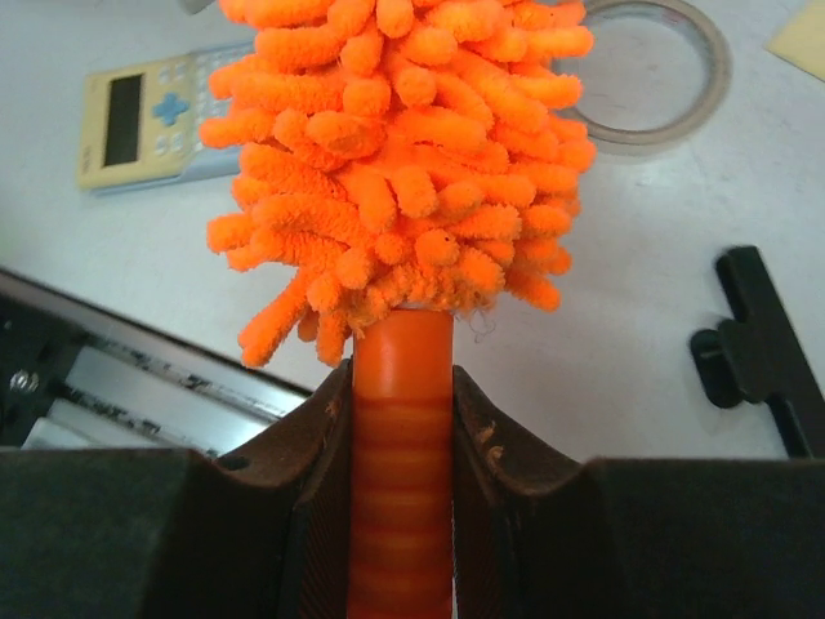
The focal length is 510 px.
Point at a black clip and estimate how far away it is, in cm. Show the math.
Position in the image: (752, 360)
Endpoints: (703, 384), (799, 343)
Size in the image = sqrt((799 - 703)**2 + (384 - 343)**2) = 104 px
Real size ~ 4.3 cm
Distance from the camera = focal length * real size / size in the image = 510 * 4.3 / 104 = 21.1 cm
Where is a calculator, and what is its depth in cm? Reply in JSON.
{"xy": [145, 110], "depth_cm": 29.2}
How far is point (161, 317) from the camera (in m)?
0.275
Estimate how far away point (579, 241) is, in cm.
25.1
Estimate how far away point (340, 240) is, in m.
0.109
